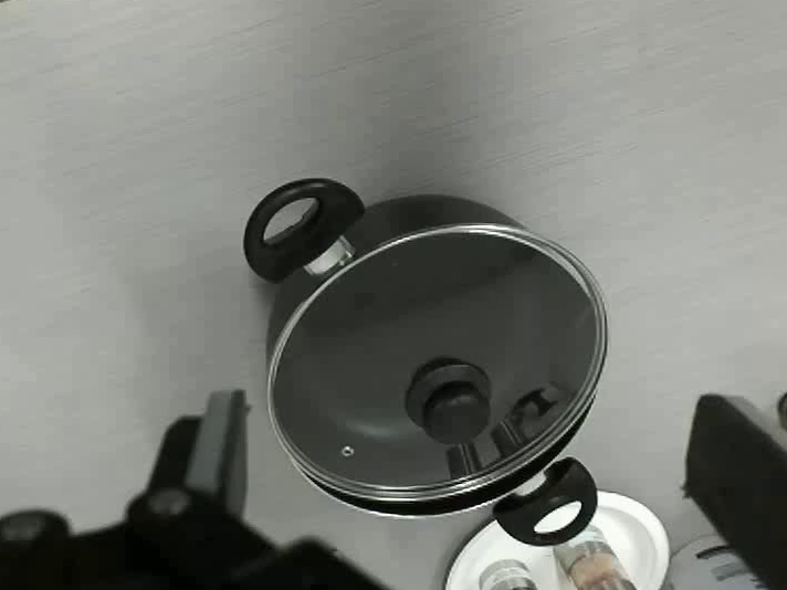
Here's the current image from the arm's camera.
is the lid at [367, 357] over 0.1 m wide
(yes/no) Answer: yes
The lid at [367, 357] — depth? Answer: 0.575 m
